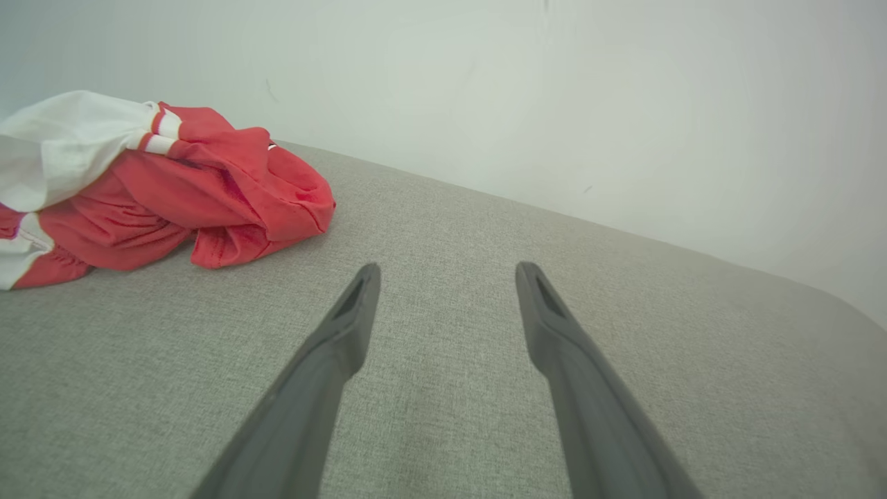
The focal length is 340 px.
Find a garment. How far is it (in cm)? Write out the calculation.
Location: (202, 182)
Opposite edges: (153, 104), (168, 252)
Size in the image = sqrt((168 - 153)^2 + (252 - 104)^2) = 149 px
Actual size: about 9.5 cm
Depth = focal length * actual size / size in the image = 340 * 9.5 / 149 = 21.7 cm
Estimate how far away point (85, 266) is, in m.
0.208
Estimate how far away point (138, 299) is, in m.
0.204
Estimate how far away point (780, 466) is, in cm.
21.7
